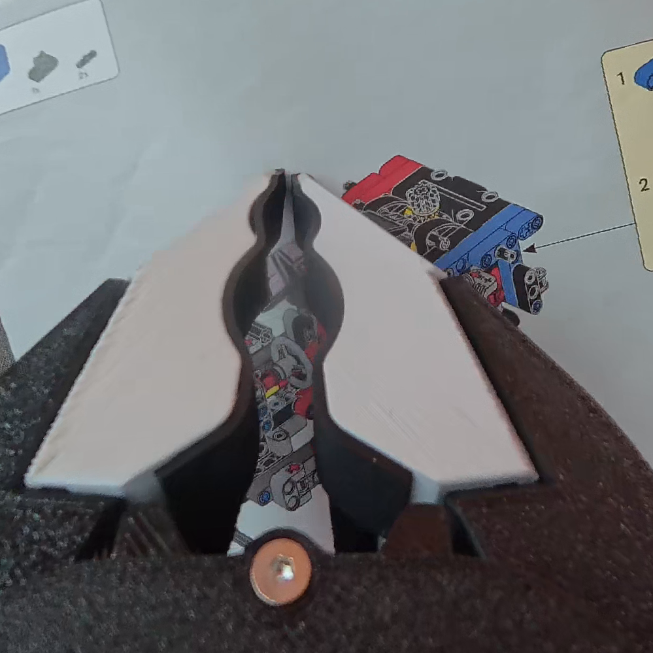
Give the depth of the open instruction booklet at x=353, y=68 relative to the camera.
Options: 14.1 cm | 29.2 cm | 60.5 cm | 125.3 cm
14.1 cm

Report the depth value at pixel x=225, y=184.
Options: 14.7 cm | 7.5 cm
14.7 cm

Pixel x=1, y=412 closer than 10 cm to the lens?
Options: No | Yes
Yes

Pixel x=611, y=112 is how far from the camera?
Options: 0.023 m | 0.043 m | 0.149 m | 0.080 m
0.149 m

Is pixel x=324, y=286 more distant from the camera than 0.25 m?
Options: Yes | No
No

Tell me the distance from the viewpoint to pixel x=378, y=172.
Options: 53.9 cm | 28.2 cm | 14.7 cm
14.7 cm

